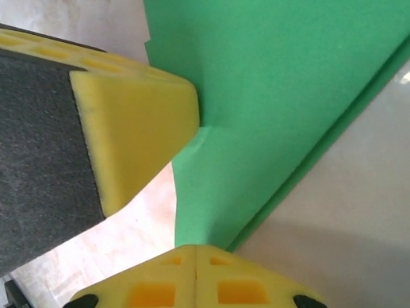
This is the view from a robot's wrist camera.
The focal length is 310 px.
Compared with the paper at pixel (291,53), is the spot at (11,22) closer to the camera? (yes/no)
no
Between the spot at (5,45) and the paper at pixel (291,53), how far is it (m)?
Somewhere around 0.062 meters.
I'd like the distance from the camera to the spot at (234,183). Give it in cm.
Roughly 9.3 centimeters.
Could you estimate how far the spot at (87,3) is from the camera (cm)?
Around 13.0 centimeters.
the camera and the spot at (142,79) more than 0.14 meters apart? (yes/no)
no
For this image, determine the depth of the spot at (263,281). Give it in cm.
I'd say 7.0 centimeters.
